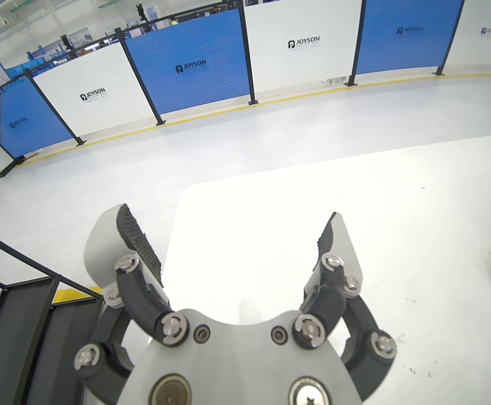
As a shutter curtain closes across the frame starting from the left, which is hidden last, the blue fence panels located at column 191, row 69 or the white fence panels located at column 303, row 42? the white fence panels
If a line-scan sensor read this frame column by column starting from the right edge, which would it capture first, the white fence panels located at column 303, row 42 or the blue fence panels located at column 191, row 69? the white fence panels
